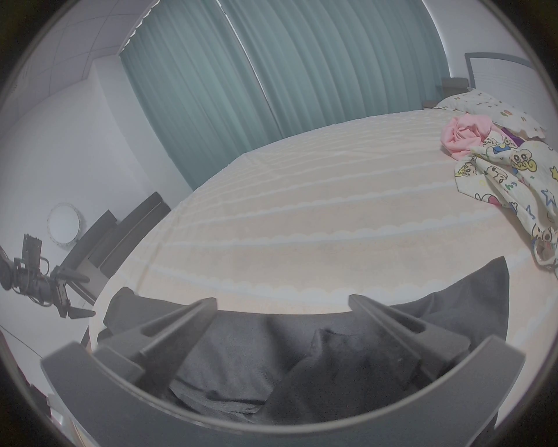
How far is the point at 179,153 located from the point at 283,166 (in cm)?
206.9

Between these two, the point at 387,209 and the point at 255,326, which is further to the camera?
the point at 387,209

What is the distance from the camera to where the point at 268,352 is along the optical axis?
101 mm

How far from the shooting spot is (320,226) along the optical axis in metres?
0.206

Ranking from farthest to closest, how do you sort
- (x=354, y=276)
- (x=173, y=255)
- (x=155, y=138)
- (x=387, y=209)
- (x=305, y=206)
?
(x=155, y=138) → (x=173, y=255) → (x=305, y=206) → (x=387, y=209) → (x=354, y=276)

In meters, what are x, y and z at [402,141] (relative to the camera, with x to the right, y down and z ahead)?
(0.346, -0.230, 0.315)

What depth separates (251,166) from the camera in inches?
27.25

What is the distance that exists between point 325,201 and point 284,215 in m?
0.073

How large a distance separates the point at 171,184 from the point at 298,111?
1.936 metres

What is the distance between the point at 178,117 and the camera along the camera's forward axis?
1404mm

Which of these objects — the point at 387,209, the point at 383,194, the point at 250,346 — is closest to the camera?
the point at 250,346

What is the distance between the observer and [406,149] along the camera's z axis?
276mm

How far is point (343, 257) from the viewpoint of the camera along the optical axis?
155 millimetres

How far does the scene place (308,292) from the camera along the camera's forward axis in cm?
14.2

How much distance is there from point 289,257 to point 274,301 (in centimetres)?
5.8

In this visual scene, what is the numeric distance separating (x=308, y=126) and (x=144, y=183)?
2.122 metres

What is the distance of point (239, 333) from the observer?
0.122m

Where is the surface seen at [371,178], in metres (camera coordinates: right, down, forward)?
(0.168, -0.082, 0.242)

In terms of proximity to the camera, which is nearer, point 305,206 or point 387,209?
point 387,209

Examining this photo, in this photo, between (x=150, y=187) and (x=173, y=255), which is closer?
(x=173, y=255)

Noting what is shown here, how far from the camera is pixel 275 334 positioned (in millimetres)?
111

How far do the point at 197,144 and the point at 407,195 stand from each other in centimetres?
213.8

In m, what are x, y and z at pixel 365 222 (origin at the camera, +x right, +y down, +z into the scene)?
(0.111, -0.002, 0.178)
